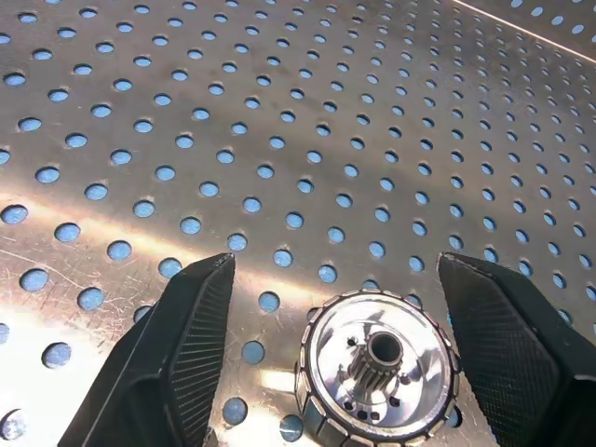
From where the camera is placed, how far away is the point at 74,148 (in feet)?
0.422

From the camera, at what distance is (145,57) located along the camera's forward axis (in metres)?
0.160

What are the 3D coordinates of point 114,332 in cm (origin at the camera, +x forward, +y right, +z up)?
(10.3, -5.0, -3.1)

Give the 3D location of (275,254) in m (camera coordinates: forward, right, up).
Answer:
(0.128, -0.006, -0.011)

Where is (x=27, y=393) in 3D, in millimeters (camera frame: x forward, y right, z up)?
(91, -66, -43)

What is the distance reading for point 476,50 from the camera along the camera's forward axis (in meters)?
0.234

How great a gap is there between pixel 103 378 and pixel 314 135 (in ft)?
0.415

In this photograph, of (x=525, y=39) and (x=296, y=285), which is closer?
(x=296, y=285)

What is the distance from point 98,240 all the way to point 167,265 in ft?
0.075

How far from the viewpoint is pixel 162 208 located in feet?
0.412

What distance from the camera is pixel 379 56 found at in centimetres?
20.4

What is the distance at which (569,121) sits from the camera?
0.222 metres

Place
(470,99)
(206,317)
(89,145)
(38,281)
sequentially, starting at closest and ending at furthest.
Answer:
(206,317), (38,281), (89,145), (470,99)

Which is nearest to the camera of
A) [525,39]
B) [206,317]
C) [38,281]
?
[206,317]

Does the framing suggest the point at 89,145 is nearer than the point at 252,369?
No

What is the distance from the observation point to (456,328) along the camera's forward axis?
99 millimetres

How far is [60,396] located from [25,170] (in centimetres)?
7.4

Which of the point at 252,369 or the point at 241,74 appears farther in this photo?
the point at 241,74

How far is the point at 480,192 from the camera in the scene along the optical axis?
17.1 cm

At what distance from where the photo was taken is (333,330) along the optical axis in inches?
3.87

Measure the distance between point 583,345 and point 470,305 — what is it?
1.11 inches

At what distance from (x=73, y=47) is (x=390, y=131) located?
14.4 cm
